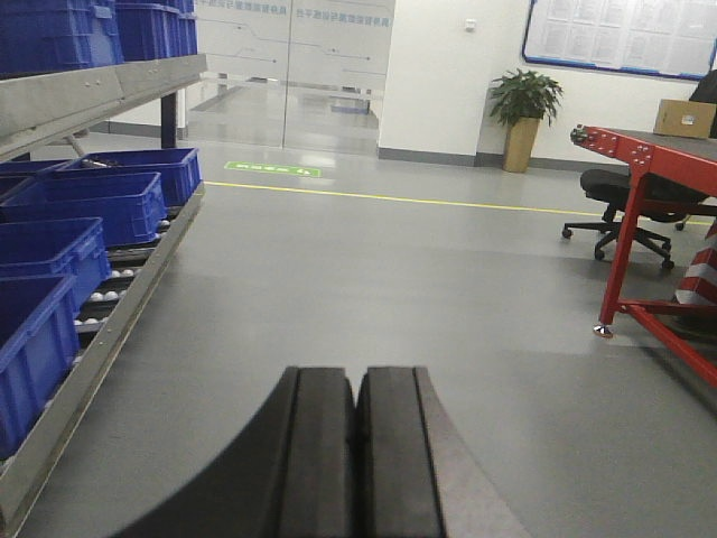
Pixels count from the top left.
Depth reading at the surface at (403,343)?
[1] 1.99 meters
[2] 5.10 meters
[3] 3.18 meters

[1]

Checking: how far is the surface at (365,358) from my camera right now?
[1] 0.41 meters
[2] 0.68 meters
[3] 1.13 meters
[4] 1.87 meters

[4]

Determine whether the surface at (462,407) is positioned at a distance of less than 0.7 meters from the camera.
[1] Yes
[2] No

[2]

